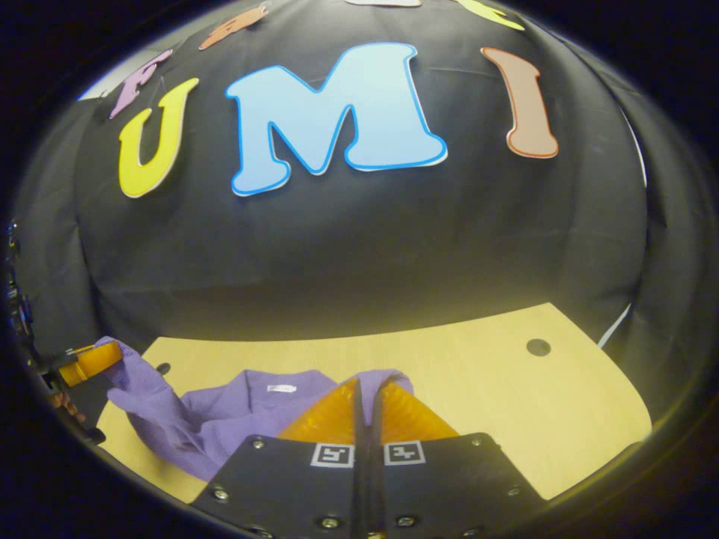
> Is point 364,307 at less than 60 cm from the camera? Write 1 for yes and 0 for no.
1
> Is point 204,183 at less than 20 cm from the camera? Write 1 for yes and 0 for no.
0
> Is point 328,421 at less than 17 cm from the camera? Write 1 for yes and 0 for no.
1
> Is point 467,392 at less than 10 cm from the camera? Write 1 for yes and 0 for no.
0
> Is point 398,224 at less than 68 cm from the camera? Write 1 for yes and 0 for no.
1
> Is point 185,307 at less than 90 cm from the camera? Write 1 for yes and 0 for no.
1
